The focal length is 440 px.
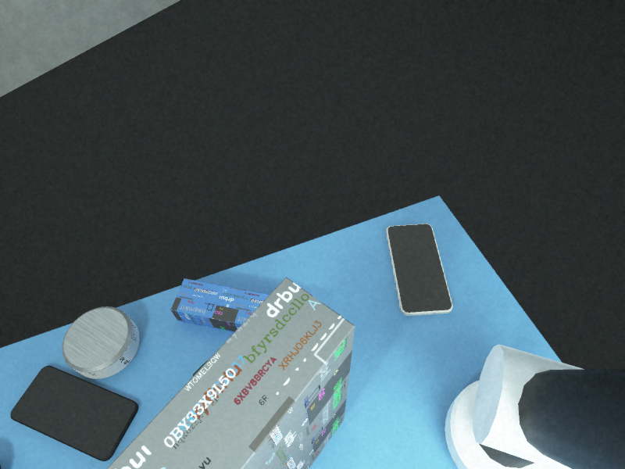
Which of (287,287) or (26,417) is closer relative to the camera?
(287,287)

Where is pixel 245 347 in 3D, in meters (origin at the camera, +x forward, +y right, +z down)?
(0.278, -0.042, 0.071)

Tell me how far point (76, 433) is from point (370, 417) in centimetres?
33.9

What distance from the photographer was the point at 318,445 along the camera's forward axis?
1.466ft

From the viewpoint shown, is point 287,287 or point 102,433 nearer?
point 287,287

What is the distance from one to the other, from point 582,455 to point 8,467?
567 millimetres

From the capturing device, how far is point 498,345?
1.327 ft

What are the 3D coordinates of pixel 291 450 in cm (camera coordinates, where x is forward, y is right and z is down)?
(33.5, -1.6, 16.4)

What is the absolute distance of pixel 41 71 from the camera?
230.6 cm

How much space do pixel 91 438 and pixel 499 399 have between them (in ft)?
1.442

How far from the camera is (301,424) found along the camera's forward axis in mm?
311

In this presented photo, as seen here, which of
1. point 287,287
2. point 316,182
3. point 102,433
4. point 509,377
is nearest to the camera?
point 287,287

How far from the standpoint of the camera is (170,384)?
1.776 ft

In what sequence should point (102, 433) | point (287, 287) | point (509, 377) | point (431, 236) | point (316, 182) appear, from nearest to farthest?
point (287, 287), point (509, 377), point (102, 433), point (431, 236), point (316, 182)

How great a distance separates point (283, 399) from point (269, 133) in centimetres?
184.3

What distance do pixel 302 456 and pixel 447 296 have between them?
29.3cm

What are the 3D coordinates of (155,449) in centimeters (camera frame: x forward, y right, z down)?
(24.6, -8.8, 12.0)

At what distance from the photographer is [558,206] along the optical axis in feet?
5.641

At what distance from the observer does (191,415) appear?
25.6 centimetres

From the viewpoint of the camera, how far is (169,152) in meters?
1.956

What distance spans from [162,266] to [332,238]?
1132 millimetres

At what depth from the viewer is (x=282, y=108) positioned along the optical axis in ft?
6.897

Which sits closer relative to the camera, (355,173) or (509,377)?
(509,377)
